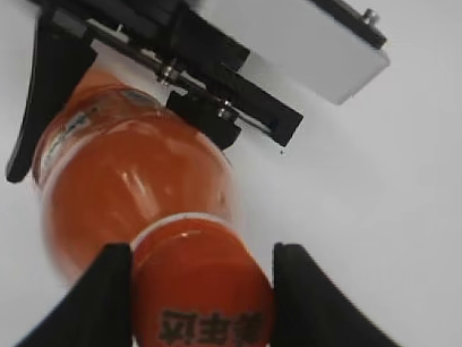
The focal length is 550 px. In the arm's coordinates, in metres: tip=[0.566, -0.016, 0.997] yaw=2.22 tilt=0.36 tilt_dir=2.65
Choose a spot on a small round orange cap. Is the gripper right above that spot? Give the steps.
Small round orange cap: pixel (200, 293)
Spot straight below the gripper: (204, 289)
Error right in the image ≈ -0.005 m
Error up in the image ≈ 0.006 m
Image right, in the arm's axes = (cos(yaw), sin(yaw)) = (cos(2.22), sin(2.22)) = (-0.605, 0.797)
Image up, in the arm's axes = (-sin(yaw), cos(yaw)) = (-0.797, -0.605)
Move = error right * image right + error up * image up = -0.005 * (-0.605, 0.797) + 0.006 * (-0.797, -0.605) = (-0.002, -0.008) m
Target = tip + move = (0.566, -0.016) + (-0.002, -0.008) = (0.564, -0.024) m
Length of the move = sqrt((-0.002)^2 + (-0.008)^2) = 0.008 m
Lined up (within 0.02 m)? 0.008 < 0.02, so yes
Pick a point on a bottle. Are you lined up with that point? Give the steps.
Bottle: pixel (125, 174)
Spot straight below the gripper: (204, 289)
Error right in the image ≈ -0.008 m
Error up in the image ≈ 0.016 m
Image right, in the arm's axes = (cos(yaw), sin(yaw)) = (cos(2.22), sin(2.22)) = (-0.605, 0.797)
Image up, in the arm's axes = (-sin(yaw), cos(yaw)) = (-0.797, -0.605)
Move = error right * image right + error up * image up = -0.008 * (-0.605, 0.797) + 0.016 * (-0.797, -0.605) = (-0.008, -0.016) m
Target = tip + move = (0.566, -0.016) + (-0.008, -0.016) = (0.558, -0.032) m
Length of the move = sqrt((-0.008)^2 + (-0.016)^2) = 0.018 m
Lined up (within 0.02 m)? 0.018 < 0.02, so yes
